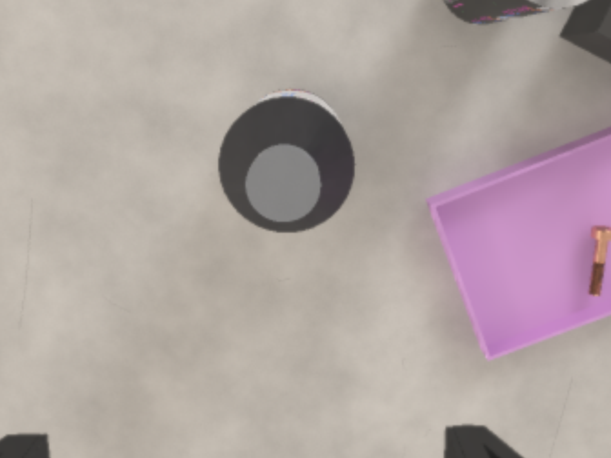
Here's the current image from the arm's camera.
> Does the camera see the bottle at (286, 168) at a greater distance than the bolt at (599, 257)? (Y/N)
N
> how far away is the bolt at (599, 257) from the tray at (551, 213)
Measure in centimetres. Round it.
4
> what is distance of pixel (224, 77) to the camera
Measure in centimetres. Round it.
40
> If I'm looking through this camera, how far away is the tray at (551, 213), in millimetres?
418
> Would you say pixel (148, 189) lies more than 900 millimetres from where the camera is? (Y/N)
N
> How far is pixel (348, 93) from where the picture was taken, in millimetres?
403
